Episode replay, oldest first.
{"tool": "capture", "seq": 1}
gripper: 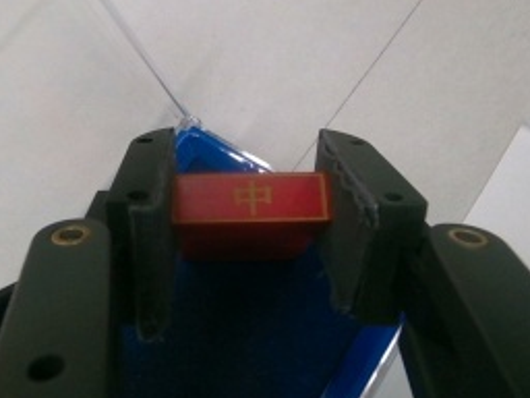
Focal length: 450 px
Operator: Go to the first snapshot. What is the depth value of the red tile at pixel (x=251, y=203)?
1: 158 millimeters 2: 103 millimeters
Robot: 2
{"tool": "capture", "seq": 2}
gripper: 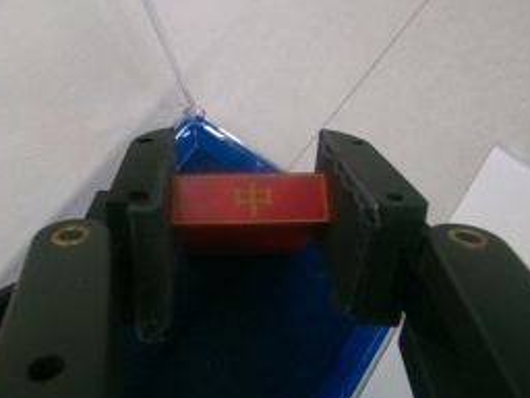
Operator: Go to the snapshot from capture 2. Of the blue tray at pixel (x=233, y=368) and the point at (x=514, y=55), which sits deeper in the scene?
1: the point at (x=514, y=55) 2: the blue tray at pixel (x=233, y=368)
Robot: 1
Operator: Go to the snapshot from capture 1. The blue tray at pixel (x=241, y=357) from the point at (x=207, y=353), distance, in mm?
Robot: 9 millimeters.
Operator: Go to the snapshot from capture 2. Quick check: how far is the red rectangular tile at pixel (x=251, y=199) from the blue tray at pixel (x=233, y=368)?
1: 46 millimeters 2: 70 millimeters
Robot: 1
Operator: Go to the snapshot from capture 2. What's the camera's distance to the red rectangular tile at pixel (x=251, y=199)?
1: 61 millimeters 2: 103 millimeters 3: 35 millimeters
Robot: 2
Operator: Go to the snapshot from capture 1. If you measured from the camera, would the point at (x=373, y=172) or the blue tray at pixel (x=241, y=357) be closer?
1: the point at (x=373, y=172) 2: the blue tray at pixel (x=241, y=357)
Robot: 1
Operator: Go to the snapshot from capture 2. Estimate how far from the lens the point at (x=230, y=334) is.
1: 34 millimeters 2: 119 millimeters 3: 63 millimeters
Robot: 2
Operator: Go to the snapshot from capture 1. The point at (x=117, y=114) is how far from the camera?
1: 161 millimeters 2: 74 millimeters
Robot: 1
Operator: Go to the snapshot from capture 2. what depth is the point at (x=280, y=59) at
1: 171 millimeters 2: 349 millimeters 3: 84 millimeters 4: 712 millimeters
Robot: 1
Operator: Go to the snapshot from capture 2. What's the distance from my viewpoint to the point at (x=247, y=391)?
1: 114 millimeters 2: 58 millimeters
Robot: 1
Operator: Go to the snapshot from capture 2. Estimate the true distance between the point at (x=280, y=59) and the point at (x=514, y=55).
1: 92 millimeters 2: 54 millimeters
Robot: 1
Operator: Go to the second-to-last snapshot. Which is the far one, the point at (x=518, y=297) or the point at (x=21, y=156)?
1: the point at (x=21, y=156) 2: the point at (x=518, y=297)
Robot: 1
